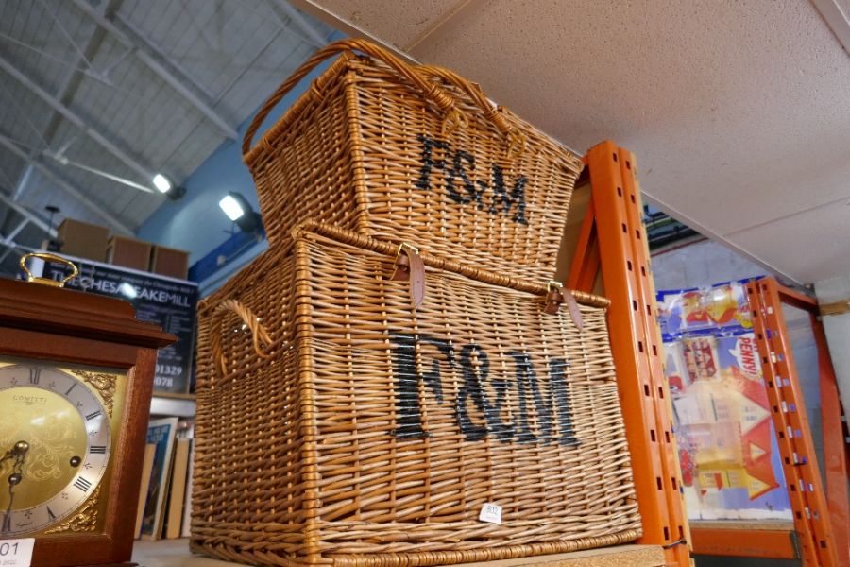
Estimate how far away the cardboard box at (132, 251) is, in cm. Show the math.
Endpoints: (108, 249), (150, 257)
Actual span: about 33.8 cm
Span in pixels = sqrt((150 - 108)^2 + (257 - 249)^2) = 43 px
Focal length: about 610 px
Depth = focal length * actual span / span in pixels = 610 * 33.8 / 43 = 479.5 cm
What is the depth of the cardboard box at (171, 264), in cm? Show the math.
Endpoints: (150, 258), (188, 265)
Actual span: about 31.7 cm
Span in pixels = sqrt((188 - 150)^2 + (265 - 258)^2) = 39 px
Depth = focal length * actual span / span in pixels = 610 * 31.7 / 39 = 495.8 cm
